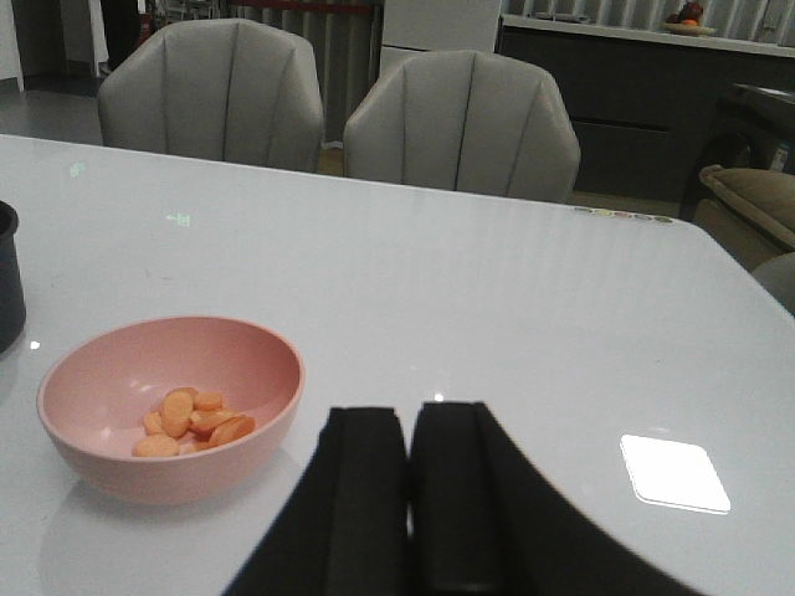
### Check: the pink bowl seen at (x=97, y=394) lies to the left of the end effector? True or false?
True

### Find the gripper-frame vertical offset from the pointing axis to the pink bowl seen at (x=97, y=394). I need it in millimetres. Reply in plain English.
It's 110 mm down.

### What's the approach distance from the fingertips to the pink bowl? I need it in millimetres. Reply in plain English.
The pink bowl is 205 mm ahead.

